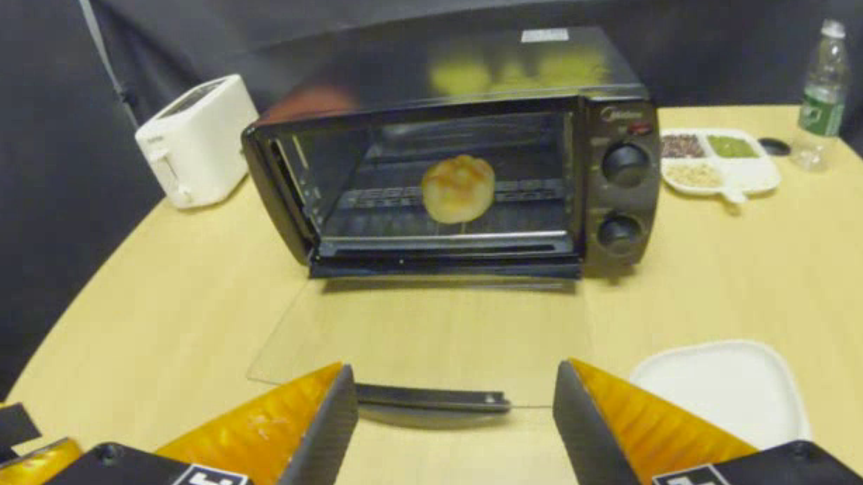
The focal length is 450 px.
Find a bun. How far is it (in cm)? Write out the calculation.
Position in the image: (458, 182)
Endpoints: (422, 189), (494, 189)
Span in pixels = 494 - 422 = 72 px
Real span ~ 7.0 cm
Depth = focal length * real span / span in pixels = 450 * 7.0 / 72 = 43.8 cm
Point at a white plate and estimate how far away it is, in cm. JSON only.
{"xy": [721, 378], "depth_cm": 28.0}
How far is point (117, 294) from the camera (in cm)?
48.1
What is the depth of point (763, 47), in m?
0.65
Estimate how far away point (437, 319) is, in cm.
39.4
